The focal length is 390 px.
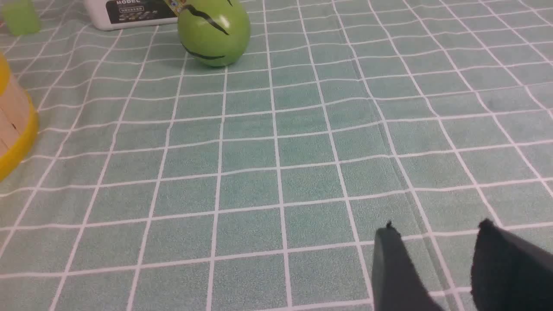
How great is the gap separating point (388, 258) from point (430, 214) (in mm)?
193

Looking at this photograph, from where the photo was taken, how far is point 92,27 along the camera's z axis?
53.1 centimetres

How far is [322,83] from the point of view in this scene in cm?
40.2

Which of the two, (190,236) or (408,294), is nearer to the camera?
(408,294)

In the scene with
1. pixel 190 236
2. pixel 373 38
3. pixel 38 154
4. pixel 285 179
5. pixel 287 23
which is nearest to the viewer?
pixel 190 236

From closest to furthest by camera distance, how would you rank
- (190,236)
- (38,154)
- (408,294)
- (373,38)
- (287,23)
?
(408,294), (190,236), (38,154), (373,38), (287,23)

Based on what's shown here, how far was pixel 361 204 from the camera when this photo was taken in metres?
0.281

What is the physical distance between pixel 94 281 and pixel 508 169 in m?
0.301

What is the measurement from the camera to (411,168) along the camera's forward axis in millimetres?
304

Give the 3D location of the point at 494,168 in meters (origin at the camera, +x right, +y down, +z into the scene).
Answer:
(0.159, 0.004, 0.298)

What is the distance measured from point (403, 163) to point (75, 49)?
42.0cm

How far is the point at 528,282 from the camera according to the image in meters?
0.083

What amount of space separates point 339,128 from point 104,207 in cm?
20.1

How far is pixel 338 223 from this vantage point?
0.886 ft

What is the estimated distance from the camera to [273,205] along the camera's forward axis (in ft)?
0.939

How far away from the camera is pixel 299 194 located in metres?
0.292

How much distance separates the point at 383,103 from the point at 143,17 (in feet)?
1.132

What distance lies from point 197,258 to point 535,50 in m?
0.406

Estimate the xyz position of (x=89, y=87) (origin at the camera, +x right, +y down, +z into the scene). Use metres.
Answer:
(-0.210, -0.081, 0.423)

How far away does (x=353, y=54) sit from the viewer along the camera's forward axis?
440mm

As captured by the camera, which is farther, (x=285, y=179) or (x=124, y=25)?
(x=124, y=25)

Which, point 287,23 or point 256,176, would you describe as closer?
point 256,176

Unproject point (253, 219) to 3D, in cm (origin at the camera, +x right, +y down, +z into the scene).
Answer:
(-2.2, 4.0, 27.9)
